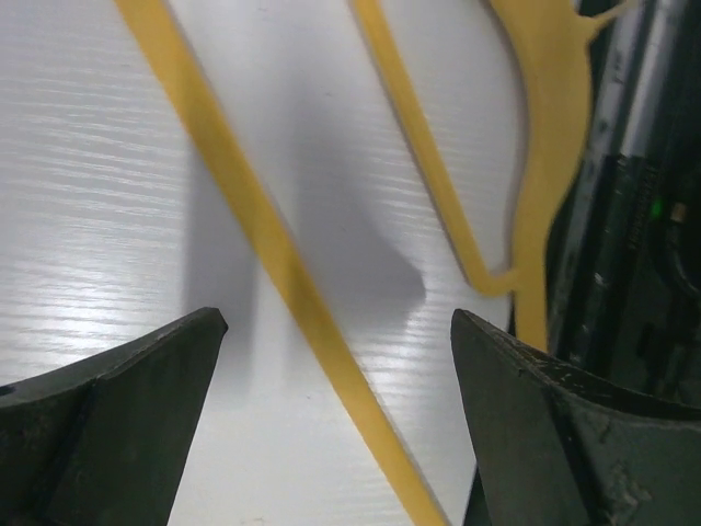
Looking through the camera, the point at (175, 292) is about 14.6 centimeters away.
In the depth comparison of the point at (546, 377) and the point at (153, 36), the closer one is the point at (546, 377).
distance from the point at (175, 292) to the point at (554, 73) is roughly 15.6 centimeters
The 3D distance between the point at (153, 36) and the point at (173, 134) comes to 2.8 centimeters.
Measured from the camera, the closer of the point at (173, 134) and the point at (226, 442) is the point at (173, 134).
